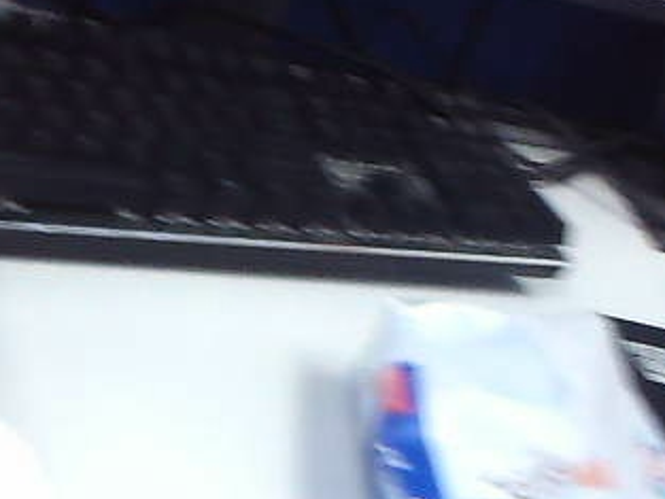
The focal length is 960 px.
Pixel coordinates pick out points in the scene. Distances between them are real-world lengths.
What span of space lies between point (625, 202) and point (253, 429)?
45.9 centimetres

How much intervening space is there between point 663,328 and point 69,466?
1.271ft

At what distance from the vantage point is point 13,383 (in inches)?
13.08

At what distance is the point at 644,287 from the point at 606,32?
215 mm

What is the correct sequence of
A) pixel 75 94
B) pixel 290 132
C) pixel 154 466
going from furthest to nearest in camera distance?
pixel 290 132, pixel 75 94, pixel 154 466

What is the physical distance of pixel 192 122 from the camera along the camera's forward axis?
0.449 metres

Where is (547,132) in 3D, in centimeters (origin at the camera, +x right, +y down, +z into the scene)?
(16.9, -9.2, 75.7)

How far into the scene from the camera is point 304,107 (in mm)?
504

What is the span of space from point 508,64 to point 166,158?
35.0 centimetres

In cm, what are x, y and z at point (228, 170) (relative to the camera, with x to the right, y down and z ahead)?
(-4.7, -3.5, 43.1)

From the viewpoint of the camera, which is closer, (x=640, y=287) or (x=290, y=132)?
(x=290, y=132)

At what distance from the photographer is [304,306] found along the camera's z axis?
440 mm

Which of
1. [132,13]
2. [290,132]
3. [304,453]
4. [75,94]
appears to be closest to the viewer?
[304,453]

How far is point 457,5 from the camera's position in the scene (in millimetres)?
628

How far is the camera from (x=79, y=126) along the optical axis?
0.411 meters

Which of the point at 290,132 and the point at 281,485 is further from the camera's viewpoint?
the point at 290,132

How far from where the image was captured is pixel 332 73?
0.546m

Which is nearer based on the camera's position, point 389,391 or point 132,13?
point 389,391

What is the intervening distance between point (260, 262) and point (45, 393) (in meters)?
0.134

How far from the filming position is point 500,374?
1.094 feet

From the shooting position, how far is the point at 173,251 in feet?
1.357

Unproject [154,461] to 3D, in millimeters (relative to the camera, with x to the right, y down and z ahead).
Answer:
(-60, 72, 327)

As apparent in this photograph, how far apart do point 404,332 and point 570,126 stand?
1.490 feet
